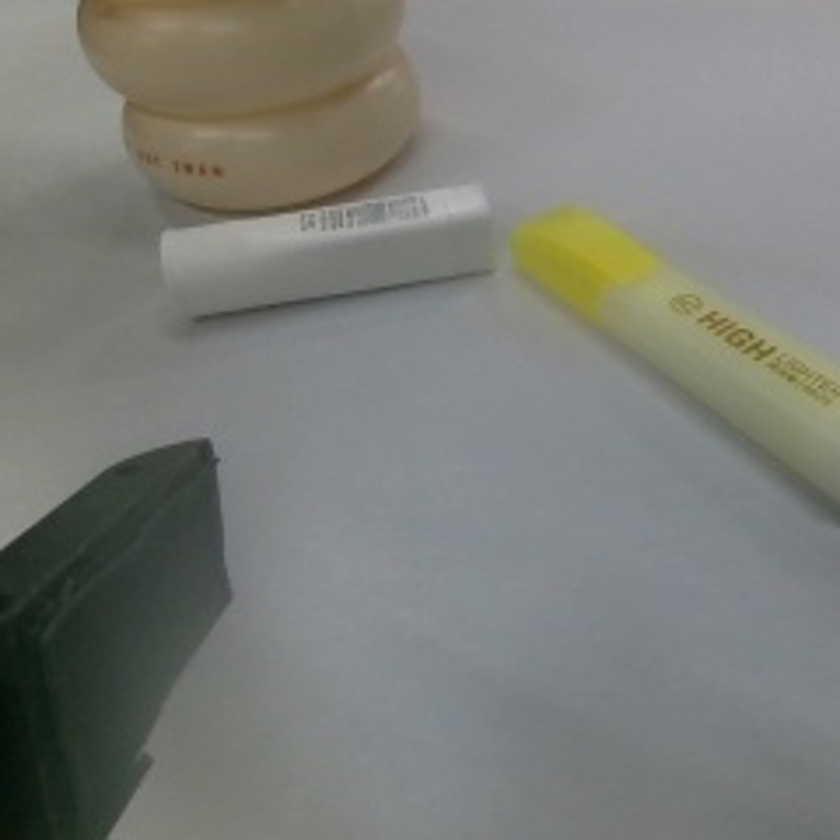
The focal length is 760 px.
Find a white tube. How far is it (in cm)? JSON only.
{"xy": [327, 250], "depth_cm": 20.0}
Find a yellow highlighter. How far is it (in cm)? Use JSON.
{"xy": [733, 358], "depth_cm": 16.4}
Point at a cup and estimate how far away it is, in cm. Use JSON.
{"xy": [264, 96], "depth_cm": 22.0}
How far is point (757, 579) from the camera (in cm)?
14.0
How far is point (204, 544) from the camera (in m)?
0.087
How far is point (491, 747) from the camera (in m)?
0.123
